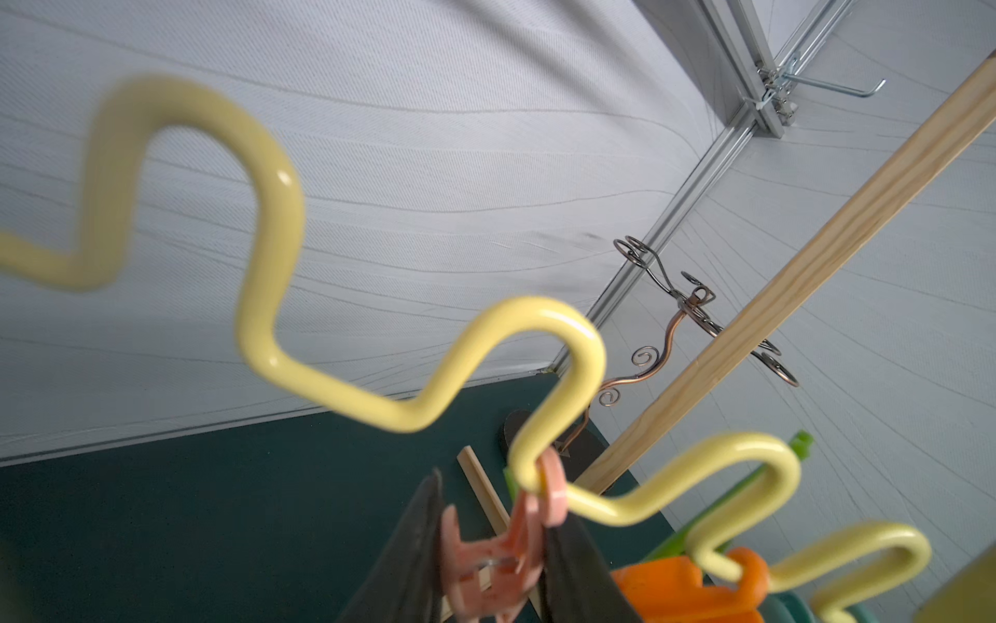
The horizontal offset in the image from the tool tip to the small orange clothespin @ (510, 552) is 0.4 centimetres to the right.
